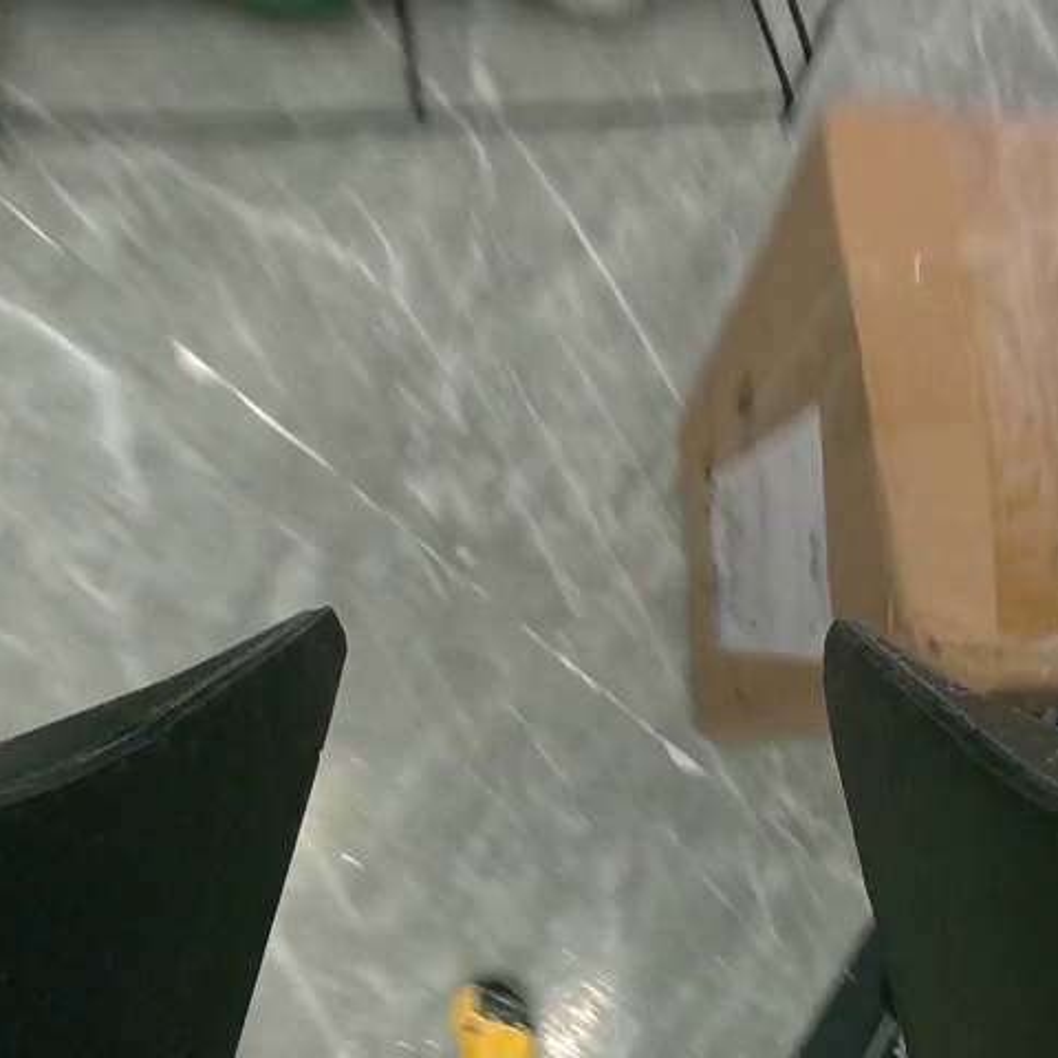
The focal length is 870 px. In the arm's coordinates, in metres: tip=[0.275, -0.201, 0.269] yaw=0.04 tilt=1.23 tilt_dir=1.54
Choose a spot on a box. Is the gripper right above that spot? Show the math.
Box: pixel (955, 446)
Where the gripper would land: (502, 760)
Error right in the picture: about 0.099 m
Error up in the picture: about 0.061 m
Picture right, in the arm's axes = (cos(yaw), sin(yaw)) = (cos(0.04), sin(0.04)) = (0.999, 0.040)
Picture up, in the arm's axes = (-sin(yaw), cos(yaw)) = (-0.040, 0.999)
Move = error right * picture right + error up * picture up = 0.099 * (0.999, 0.040) + 0.061 * (-0.040, 0.999) = (0.096, 0.065) m
New position = tip + move = (0.275, -0.201) + (0.096, 0.065) = (0.371, -0.136) m
Distance to move = sqrt(0.096^2 + 0.065^2) = 0.116 m
Lined up (within 0.02 m)? 0.116 >= 0.02, so no
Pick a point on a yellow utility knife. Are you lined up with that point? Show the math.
Yellow utility knife: pixel (490, 1008)
Where the gripper would land: (502, 760)
Error right in the picture: about 0.000 m
Error up in the picture: about -0.100 m
Picture right, in the arm's axes = (cos(yaw), sin(yaw)) = (cos(0.04), sin(0.04)) = (0.999, 0.040)
Picture up, in the arm's axes = (-sin(yaw), cos(yaw)) = (-0.040, 0.999)
Move = error right * picture right + error up * picture up = 0.000 * (0.999, 0.040) + (-0.100) * (-0.040, 0.999) = (0.004, -0.100) m
New position = tip + move = (0.275, -0.201) + (0.004, -0.100) = (0.279, -0.301) m
Distance to move = sqrt(0.004^2 + (-0.100)^2) = 0.100 m
Lined up (within 0.02 m)? 0.100 >= 0.02, so no
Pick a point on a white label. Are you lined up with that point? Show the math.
White label: pixel (770, 490)
Where the gripper would land: (502, 760)
Error right in the picture: about 0.079 m
Error up in the picture: about 0.080 m
Picture right, in the arm's axes = (cos(yaw), sin(yaw)) = (cos(0.04), sin(0.04)) = (0.999, 0.040)
Picture up, in the arm's axes = (-sin(yaw), cos(yaw)) = (-0.040, 0.999)
Move = error right * picture right + error up * picture up = 0.079 * (0.999, 0.040) + 0.080 * (-0.040, 0.999) = (0.076, 0.083) m
New position = tip + move = (0.275, -0.201) + (0.076, 0.083) = (0.351, -0.118) m
Distance to move = sqrt(0.076^2 + 0.083^2) = 0.113 m
Lined up (within 0.02 m)? 0.113 >= 0.02, so no
